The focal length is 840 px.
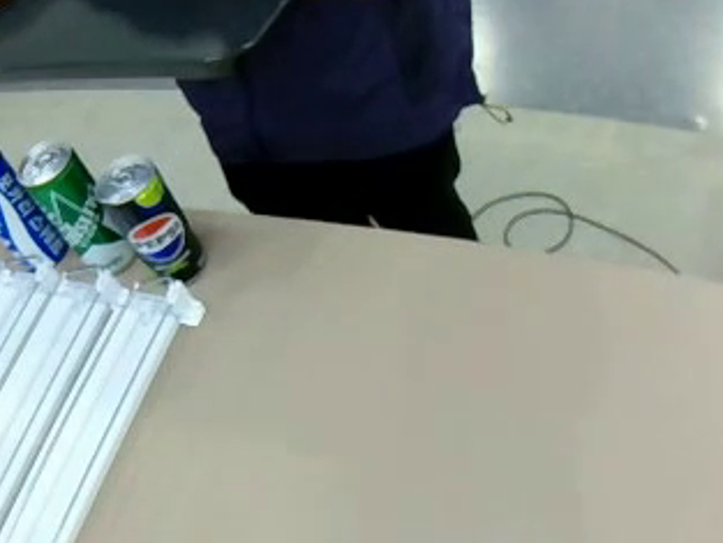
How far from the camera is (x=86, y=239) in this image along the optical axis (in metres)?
0.697

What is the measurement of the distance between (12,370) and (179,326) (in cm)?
16.0

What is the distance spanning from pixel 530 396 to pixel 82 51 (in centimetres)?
42.9

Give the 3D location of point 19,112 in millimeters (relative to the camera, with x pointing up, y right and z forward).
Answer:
(550, -1100, 2568)

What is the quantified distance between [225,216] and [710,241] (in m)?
1.297

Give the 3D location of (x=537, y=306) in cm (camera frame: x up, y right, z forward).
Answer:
(-2.4, 13.1, 61.8)

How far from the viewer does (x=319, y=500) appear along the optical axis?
1.851 feet

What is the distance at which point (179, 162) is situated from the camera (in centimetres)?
220.0

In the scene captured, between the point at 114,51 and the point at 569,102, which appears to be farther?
the point at 569,102

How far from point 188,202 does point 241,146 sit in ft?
3.846

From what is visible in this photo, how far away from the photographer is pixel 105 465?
2.015ft

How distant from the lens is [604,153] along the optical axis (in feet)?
6.257

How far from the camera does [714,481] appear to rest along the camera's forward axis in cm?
51.1

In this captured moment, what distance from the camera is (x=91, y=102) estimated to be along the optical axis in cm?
248.3

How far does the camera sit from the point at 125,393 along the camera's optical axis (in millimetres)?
649

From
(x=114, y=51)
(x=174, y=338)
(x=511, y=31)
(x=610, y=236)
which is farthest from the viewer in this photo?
(x=511, y=31)

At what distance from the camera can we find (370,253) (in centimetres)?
68.2

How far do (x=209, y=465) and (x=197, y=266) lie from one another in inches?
7.21

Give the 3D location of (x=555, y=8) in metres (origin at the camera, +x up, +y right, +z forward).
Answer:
(0.753, 0.551, 2.268)

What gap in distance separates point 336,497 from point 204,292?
0.738 feet

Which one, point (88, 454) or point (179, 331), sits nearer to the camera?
point (88, 454)

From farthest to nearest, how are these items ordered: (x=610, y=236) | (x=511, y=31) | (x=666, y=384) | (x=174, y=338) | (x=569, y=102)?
(x=511, y=31), (x=569, y=102), (x=610, y=236), (x=174, y=338), (x=666, y=384)
